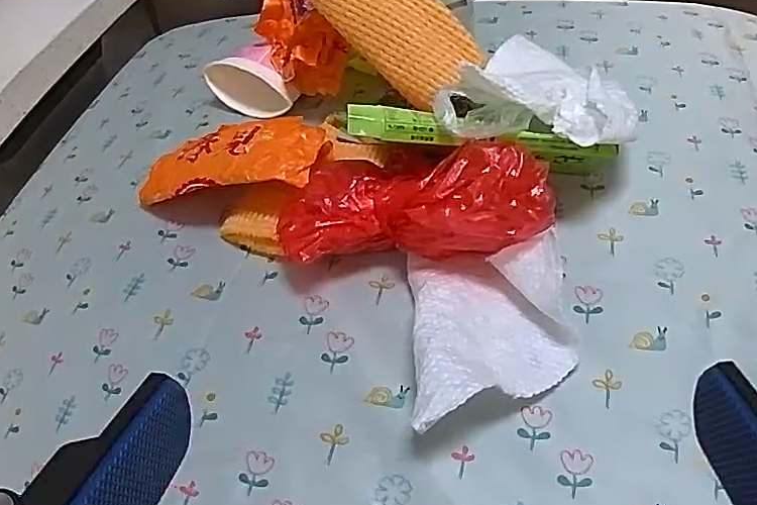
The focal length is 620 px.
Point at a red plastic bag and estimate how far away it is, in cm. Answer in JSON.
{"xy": [488, 197], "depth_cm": 29.8}
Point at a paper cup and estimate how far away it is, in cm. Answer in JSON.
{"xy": [246, 83], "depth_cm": 48.3}
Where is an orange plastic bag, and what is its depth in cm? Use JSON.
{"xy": [309, 52], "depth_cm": 43.6}
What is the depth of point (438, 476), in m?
0.26
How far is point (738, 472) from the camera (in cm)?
9.0
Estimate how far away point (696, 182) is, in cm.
38.5
